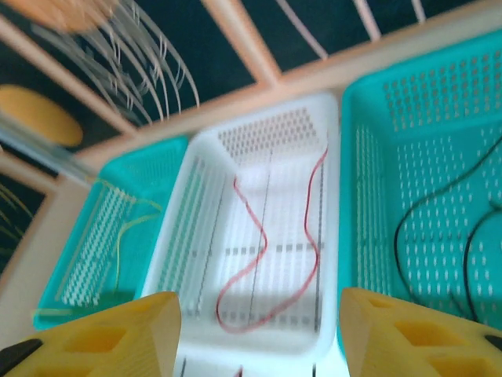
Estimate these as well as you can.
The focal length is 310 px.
The white basket at [272, 147]: how far in front of the fingers, along the direction the hand points? (Unit: millimeters)
=> 436
What's the horizontal offset of the white basket at [272, 147] from the tool tip in this view? (Unit: millimeters) Use signs: + is right.
=> 33
